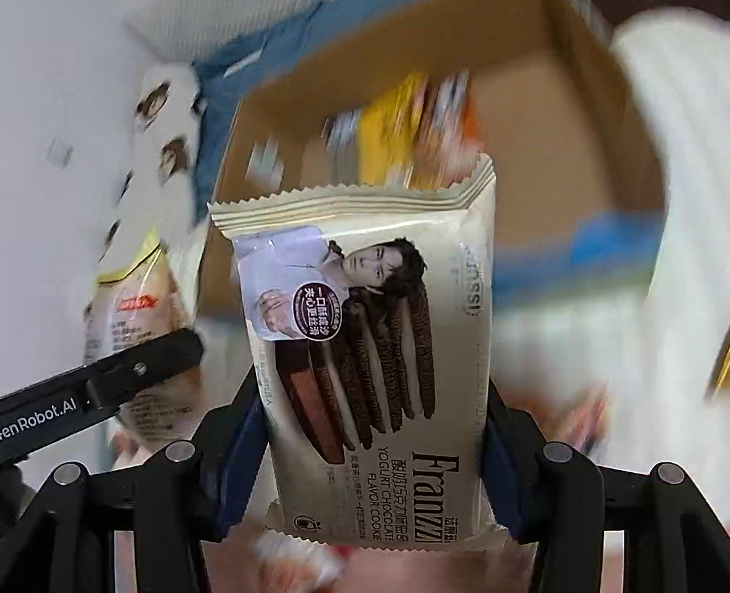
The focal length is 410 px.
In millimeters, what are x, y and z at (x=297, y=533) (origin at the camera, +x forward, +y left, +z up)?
(110, 21, -74)

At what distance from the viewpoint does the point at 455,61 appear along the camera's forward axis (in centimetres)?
34.9

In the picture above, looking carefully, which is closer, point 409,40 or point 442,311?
point 442,311

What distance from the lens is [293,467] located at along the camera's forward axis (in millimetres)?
105

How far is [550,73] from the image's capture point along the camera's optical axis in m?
0.324

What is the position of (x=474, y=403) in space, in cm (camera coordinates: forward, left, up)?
(9.1, -2.5, -2.5)

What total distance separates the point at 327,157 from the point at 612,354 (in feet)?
1.130

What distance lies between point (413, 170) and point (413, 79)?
0.105 metres

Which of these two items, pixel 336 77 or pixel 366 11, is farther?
pixel 366 11

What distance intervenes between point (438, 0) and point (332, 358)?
1.136ft

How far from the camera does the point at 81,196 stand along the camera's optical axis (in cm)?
104.4

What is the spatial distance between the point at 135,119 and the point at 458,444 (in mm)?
1617

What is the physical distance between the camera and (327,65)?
0.368 meters

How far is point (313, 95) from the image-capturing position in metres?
0.403

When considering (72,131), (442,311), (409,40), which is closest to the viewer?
(442,311)

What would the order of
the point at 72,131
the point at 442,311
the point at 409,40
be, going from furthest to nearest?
the point at 72,131, the point at 409,40, the point at 442,311

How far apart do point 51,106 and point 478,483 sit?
1.519m

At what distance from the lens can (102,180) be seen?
1.118m

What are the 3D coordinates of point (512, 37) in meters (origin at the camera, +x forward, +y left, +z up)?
(0.316, -0.142, 0.244)

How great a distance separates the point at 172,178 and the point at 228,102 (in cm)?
36.4

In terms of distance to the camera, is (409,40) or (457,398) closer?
(457,398)

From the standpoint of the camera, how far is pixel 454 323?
0.296ft

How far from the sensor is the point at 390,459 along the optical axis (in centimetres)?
9.7
